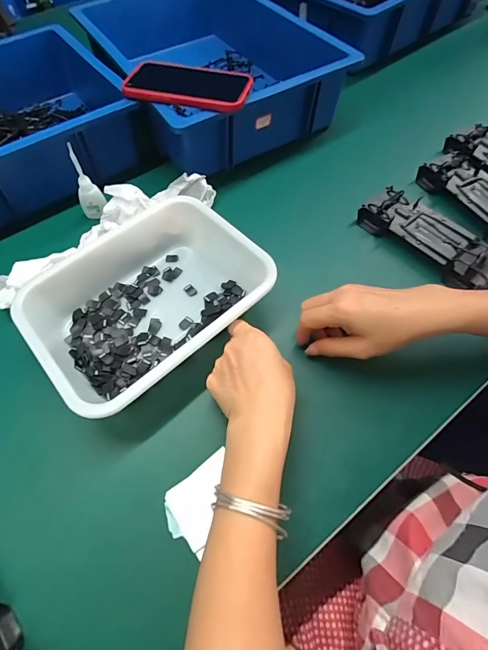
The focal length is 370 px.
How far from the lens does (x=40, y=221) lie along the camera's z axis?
0.508 metres

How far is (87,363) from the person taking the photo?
394mm

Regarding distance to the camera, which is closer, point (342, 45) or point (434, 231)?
point (434, 231)

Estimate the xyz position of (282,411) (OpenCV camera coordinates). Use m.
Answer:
(0.030, 0.068, 0.304)

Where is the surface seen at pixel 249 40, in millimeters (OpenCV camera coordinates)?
(10, -595, 722)

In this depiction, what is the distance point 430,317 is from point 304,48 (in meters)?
0.541

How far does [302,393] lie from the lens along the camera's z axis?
0.399 meters

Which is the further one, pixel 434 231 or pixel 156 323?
pixel 434 231

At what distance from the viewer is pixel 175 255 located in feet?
1.561

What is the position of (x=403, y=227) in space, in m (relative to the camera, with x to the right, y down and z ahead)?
(0.203, -0.128, 0.479)

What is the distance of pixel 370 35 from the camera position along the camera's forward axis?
0.653 meters

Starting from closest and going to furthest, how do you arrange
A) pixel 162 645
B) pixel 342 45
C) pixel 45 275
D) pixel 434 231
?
pixel 162 645 < pixel 45 275 < pixel 434 231 < pixel 342 45

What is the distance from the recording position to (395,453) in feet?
1.232

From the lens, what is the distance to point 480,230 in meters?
0.491

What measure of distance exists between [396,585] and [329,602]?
75 millimetres

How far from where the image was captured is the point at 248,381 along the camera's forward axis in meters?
0.318

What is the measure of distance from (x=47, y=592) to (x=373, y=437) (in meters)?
0.317

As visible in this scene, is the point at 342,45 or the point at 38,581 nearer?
the point at 38,581

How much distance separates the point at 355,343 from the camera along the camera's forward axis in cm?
36.6

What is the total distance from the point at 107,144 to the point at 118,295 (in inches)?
9.18

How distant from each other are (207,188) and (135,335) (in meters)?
0.235

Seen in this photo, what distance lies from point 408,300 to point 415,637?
24.1 centimetres

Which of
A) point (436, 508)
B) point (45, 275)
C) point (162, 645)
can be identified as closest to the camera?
point (162, 645)
